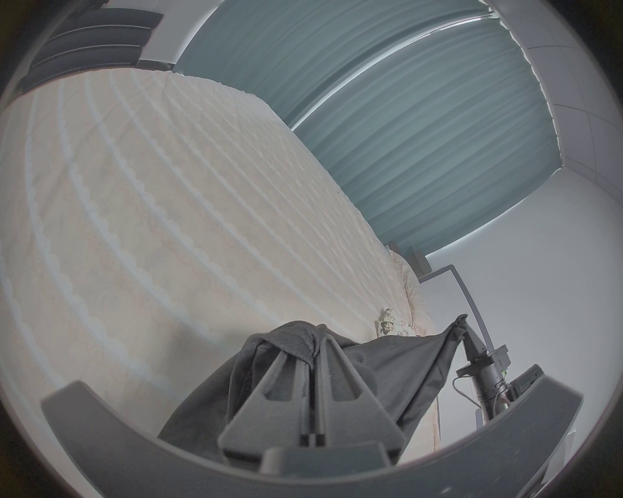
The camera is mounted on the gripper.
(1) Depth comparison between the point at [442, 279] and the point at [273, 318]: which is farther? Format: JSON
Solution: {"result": "point at [442, 279]"}
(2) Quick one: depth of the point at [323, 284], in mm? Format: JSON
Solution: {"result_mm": 407}
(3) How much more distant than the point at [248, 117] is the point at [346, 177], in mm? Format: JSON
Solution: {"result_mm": 810}
